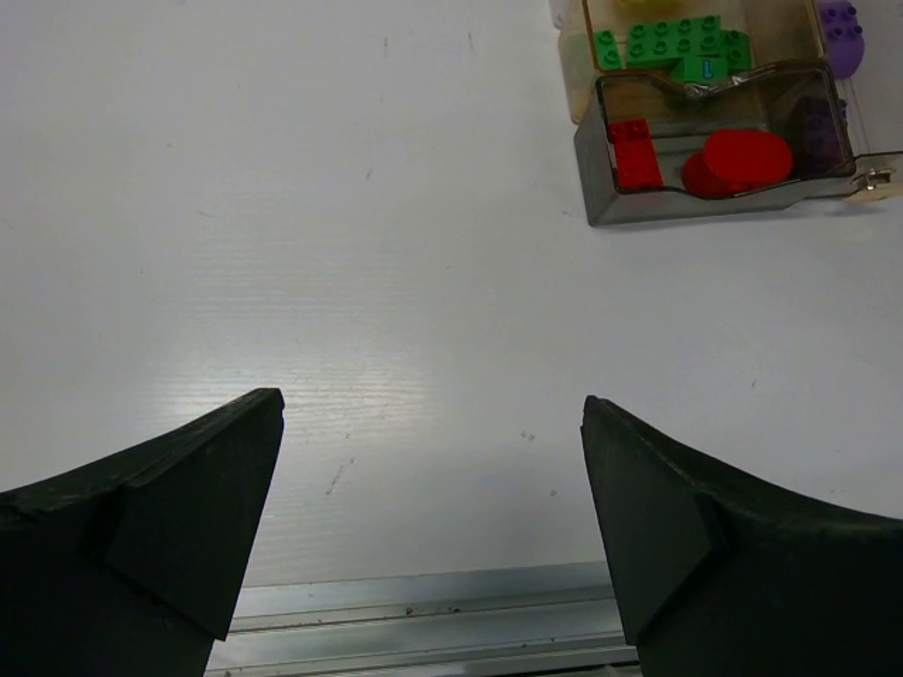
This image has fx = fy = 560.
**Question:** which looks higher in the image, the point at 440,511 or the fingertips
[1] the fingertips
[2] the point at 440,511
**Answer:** [1] the fingertips

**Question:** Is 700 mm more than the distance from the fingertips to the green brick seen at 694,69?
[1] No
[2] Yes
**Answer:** [2] Yes

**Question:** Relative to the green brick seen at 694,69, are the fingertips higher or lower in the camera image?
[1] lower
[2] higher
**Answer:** [1] lower

